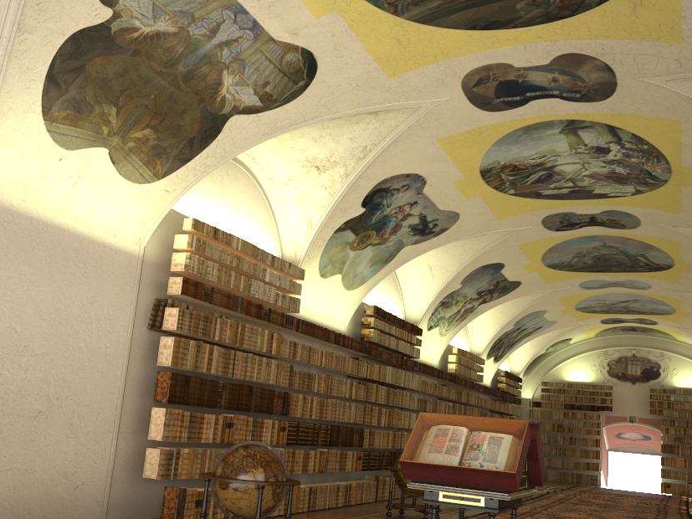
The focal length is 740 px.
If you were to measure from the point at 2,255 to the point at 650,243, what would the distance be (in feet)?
55.0

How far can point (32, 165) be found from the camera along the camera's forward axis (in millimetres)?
9451

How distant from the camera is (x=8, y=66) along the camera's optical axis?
28.1ft

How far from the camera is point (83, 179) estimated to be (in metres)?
10.2

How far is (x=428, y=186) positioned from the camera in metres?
16.0

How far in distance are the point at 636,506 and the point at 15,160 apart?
21.8m

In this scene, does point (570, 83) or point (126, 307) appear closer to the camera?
point (126, 307)

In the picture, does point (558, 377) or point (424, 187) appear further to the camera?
point (558, 377)

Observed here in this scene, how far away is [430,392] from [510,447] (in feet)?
50.3

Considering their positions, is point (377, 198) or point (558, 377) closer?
point (377, 198)

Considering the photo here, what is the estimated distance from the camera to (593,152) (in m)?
14.8

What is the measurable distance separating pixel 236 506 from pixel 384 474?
12688 millimetres

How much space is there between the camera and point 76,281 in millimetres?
10298

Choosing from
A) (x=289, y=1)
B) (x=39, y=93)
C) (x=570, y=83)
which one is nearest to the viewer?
(x=39, y=93)

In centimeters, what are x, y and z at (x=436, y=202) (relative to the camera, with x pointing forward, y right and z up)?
(1684, 204, 129)

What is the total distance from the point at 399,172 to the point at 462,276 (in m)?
7.75

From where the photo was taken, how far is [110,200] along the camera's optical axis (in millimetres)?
10735

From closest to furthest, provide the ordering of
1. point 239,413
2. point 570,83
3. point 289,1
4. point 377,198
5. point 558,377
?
point 289,1 < point 570,83 < point 239,413 < point 377,198 < point 558,377

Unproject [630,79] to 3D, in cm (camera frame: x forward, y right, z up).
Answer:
(1158, 439, 277)

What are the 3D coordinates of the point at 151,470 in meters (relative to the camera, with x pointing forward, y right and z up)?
(11.08, -2.93, -3.18)

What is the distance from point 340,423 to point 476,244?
6.26m

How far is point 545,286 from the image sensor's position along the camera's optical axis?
85.3ft

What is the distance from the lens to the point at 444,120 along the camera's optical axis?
1345 centimetres
